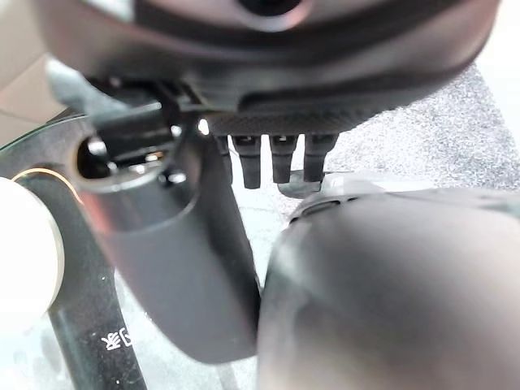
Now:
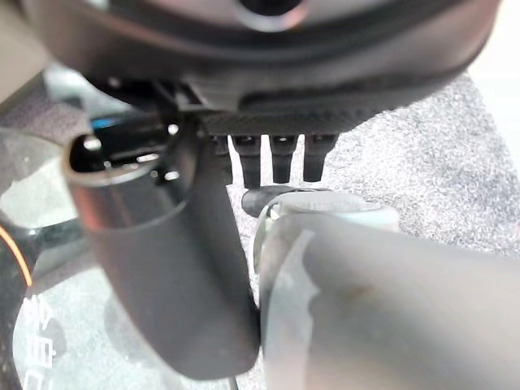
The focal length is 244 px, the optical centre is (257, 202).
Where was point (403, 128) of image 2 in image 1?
[421, 121]
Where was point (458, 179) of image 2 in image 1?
[469, 165]
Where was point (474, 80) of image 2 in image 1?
[485, 80]
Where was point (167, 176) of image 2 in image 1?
moved
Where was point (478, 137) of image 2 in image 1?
[487, 129]
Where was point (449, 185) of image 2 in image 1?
[460, 171]
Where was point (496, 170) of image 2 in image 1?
[502, 158]
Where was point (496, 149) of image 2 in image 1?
[503, 140]
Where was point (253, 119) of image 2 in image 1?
on the gripper
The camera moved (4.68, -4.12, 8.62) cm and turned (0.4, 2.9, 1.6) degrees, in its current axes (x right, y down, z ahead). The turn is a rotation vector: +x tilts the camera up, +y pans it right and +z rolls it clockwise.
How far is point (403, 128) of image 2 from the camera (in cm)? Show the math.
Match in image 1: (421, 121)
Lens distortion: small
With the camera's turn undone = (421, 121) rotated by (-0.4, -2.9, -1.6) degrees = (401, 121)
Parallax in y = 121 - 128 = -7 px, too small to triangulate
Depth by eye: about 45.0 cm
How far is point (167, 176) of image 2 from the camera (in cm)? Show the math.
Match in image 1: it moved, so can't triangulate
Depth by eye: about 4.4 cm
